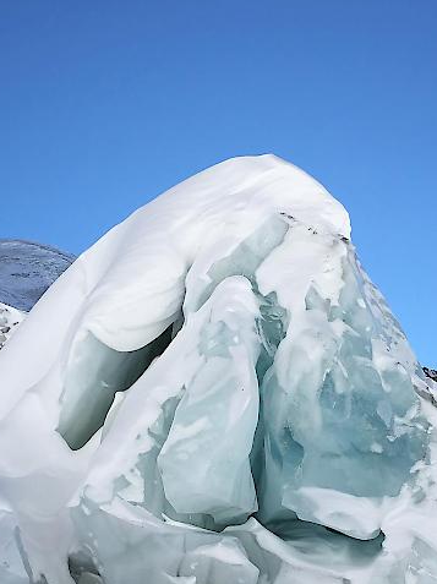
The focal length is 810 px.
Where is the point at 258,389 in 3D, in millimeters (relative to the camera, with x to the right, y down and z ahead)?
(213, 515, 4205)

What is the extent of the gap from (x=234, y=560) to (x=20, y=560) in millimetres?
997

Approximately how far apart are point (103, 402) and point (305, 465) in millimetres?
1350

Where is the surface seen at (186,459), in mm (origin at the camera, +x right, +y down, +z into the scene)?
(-151, 792, 3756)

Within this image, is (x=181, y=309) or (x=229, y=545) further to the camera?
(x=181, y=309)

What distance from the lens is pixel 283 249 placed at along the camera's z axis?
15.1 feet

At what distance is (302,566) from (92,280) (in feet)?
8.54

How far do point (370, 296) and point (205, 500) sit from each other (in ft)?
5.65

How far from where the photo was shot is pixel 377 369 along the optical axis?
4.22 metres

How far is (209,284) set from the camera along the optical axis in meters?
4.54

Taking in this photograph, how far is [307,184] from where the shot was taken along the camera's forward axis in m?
5.30

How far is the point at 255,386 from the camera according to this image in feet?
13.1

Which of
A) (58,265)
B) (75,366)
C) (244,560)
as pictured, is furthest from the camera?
(58,265)

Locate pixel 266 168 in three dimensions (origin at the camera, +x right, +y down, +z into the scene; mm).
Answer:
(324, -833, 5559)

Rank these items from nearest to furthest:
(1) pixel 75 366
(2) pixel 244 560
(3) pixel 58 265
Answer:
(2) pixel 244 560
(1) pixel 75 366
(3) pixel 58 265

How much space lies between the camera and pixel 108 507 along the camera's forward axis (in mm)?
3720

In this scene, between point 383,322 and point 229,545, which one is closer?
point 229,545

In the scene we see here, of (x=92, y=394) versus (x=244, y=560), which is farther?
(x=92, y=394)

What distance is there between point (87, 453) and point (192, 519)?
746mm

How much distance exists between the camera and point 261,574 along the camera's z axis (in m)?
3.89

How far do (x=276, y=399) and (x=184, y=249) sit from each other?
122 centimetres

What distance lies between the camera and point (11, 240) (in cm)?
3938

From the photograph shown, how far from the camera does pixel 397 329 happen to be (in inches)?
192
